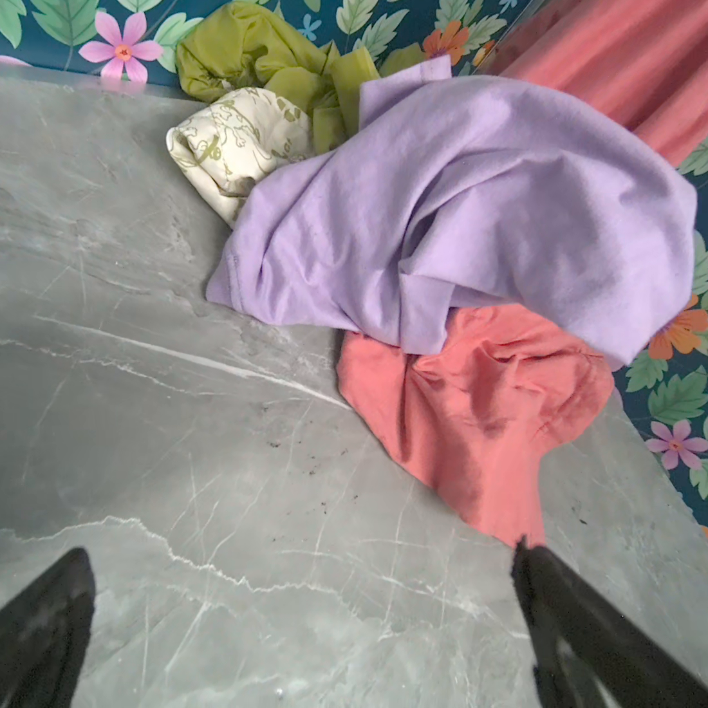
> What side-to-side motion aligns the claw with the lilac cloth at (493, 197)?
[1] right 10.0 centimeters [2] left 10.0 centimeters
1
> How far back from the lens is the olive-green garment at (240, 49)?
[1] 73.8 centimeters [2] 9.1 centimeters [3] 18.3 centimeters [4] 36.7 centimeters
4
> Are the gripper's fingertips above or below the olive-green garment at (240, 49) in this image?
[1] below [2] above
1
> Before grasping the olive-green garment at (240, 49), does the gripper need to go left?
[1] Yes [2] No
1
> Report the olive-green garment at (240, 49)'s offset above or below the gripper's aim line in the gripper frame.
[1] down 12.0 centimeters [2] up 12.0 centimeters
2
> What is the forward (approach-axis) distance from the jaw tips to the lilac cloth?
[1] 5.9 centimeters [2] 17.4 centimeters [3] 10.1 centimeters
2
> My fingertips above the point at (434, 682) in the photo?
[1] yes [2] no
1
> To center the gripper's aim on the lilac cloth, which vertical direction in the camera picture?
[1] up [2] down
1
